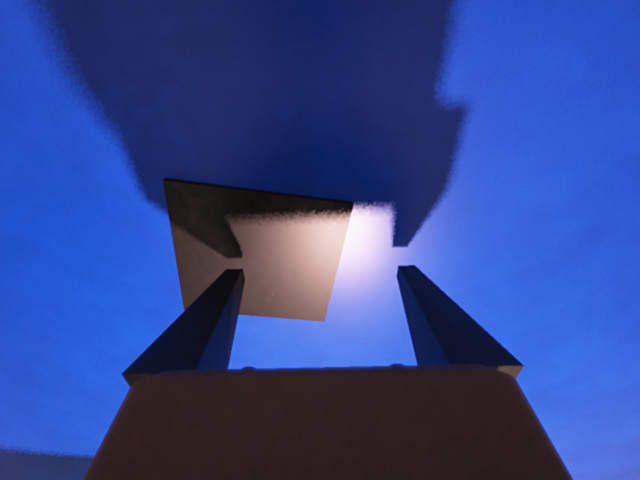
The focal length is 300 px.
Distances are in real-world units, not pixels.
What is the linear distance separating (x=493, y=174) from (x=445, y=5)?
0.199 ft

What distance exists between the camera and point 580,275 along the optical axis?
0.151 metres

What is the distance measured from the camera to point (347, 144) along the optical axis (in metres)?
0.109

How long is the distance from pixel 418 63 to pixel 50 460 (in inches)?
16.41

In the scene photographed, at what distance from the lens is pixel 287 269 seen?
0.464 feet

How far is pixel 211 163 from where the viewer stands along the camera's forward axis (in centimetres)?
11.3

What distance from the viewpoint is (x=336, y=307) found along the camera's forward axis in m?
0.161

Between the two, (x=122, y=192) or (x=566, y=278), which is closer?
(x=122, y=192)

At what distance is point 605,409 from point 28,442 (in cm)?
46.7

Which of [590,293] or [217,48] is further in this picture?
[590,293]

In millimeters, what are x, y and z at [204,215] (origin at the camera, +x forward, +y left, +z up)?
(123, 47, 10)

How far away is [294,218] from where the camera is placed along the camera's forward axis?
0.409ft

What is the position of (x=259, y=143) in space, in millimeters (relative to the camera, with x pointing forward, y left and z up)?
(109, 22, 34)

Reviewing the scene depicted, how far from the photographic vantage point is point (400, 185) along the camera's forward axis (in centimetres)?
12.0

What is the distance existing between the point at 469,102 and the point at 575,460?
0.392 meters

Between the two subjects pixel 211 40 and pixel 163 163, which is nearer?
pixel 211 40

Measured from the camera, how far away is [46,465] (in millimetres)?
283

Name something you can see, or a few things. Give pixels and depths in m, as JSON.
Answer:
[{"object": "tile", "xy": [258, 242], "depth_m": 0.132}]
